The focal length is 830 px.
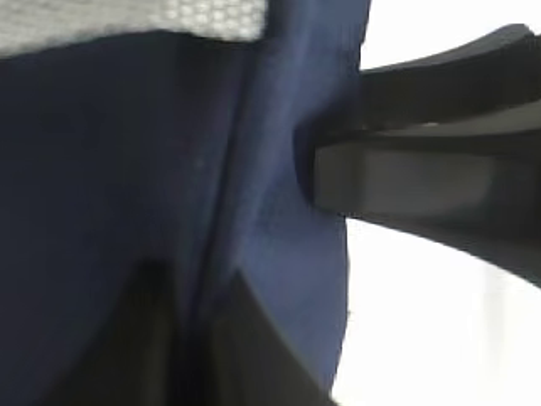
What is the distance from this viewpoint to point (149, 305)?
0.333 feet

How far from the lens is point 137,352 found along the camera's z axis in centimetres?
9.1

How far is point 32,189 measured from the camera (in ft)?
0.395

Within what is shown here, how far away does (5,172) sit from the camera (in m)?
0.120

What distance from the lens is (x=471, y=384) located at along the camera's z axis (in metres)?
0.567

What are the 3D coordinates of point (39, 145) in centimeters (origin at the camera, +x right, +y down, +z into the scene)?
(-3.4, -0.8, 11.9)

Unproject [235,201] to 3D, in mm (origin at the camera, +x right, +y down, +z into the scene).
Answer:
(-5, 0, 108)

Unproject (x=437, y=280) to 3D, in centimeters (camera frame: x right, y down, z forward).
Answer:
(10.0, 4.6, 52.4)

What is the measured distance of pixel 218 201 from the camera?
109 mm

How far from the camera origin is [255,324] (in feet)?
0.328

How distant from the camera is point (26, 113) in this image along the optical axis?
11.8 centimetres

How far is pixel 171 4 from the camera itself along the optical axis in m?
0.103
